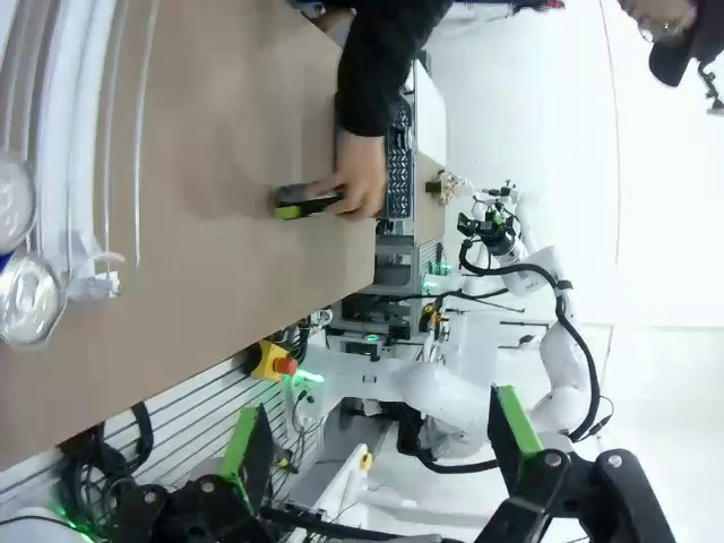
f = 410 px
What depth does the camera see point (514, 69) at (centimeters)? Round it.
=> Maybe 398 cm.
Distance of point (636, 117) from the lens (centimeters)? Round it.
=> Around 351 cm.
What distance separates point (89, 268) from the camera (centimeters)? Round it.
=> 31 cm from the camera.
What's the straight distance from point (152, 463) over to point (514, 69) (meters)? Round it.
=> I'd say 4.77 m.
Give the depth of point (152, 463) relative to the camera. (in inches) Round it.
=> It's roughly 22 in from the lens.
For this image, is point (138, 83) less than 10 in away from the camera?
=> no
